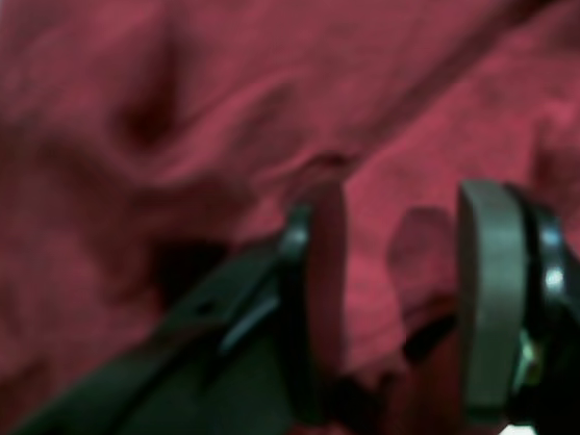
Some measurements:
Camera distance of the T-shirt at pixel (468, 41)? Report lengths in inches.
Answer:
5.5 in.
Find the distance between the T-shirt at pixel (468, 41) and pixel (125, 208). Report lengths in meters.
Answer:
0.093 m.
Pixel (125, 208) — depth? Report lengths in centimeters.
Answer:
14.4 cm.
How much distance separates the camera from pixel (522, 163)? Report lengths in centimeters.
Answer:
13.6 cm.
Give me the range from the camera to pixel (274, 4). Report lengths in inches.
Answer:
6.0 in.
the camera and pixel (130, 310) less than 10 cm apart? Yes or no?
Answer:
No.
